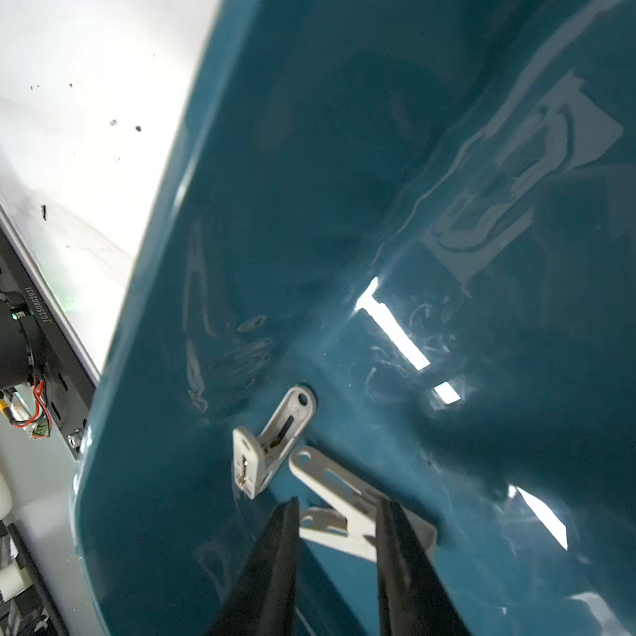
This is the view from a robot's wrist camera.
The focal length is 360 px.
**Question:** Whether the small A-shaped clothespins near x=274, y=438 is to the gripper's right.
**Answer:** Nope

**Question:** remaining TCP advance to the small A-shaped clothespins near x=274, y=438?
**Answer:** Approximately 0.038 metres.

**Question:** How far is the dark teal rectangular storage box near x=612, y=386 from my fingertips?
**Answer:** The dark teal rectangular storage box near x=612, y=386 is 0.072 metres away.

